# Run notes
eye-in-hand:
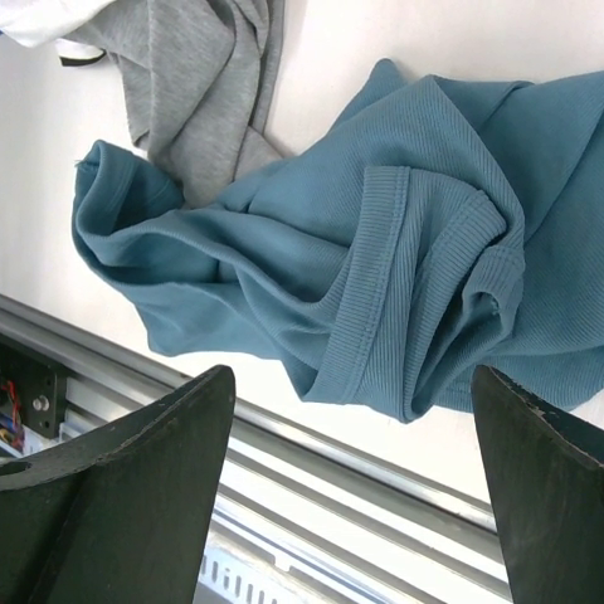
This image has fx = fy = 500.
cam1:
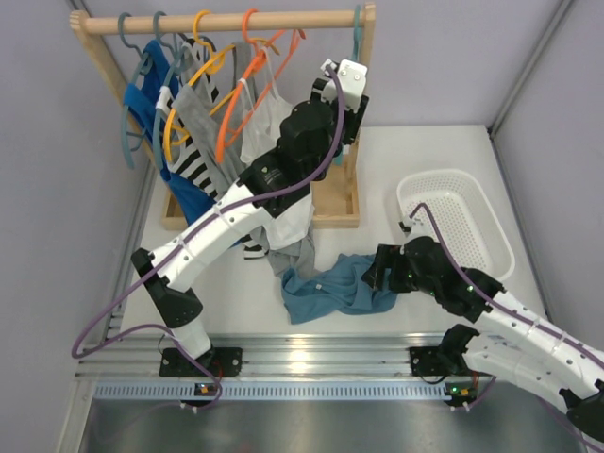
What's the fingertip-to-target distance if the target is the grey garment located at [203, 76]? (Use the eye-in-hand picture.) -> 20.9 cm
